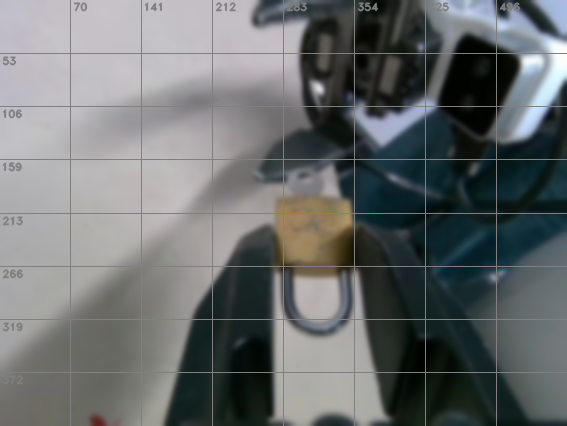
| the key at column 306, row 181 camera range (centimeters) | 12.3 |
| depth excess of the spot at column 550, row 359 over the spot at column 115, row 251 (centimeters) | 9.7 |
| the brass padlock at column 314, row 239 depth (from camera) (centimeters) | 10.0 |
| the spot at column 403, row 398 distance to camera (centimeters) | 6.8 |
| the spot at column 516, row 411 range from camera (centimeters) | 5.4 |
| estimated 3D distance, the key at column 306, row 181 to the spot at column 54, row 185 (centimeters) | 9.3 |
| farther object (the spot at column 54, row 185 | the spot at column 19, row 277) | spot at column 54, row 185 |
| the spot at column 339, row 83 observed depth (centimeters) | 18.2 |
